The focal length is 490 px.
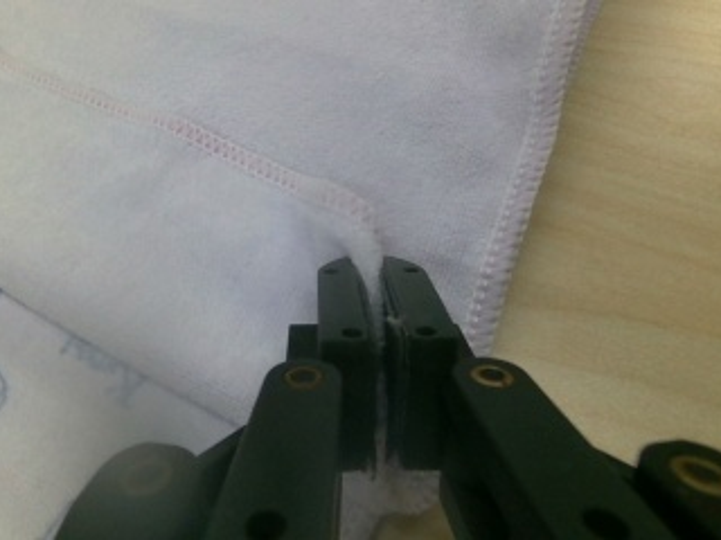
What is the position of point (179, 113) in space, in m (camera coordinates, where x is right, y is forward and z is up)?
(-0.056, 0.147, 0.048)

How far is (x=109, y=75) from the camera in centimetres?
15.9

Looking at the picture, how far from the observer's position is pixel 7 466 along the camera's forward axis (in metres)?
0.095

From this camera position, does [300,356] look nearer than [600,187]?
Yes

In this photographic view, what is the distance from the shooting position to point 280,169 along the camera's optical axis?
0.424ft

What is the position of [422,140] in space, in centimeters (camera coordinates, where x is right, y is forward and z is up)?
(1.5, 12.0, 3.1)

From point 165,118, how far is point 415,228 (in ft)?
0.296

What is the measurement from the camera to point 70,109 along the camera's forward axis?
0.156 metres

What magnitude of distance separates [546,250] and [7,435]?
127 mm

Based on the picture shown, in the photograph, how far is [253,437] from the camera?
0.057 meters

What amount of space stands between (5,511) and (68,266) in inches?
2.29

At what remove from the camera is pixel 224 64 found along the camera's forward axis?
152mm

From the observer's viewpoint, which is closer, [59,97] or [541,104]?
[541,104]

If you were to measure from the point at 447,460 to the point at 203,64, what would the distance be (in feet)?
0.456

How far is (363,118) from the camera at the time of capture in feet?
0.422

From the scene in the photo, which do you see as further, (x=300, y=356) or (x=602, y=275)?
(x=602, y=275)

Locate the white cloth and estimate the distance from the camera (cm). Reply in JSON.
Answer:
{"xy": [370, 257], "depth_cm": 10.5}

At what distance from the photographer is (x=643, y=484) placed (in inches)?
2.26
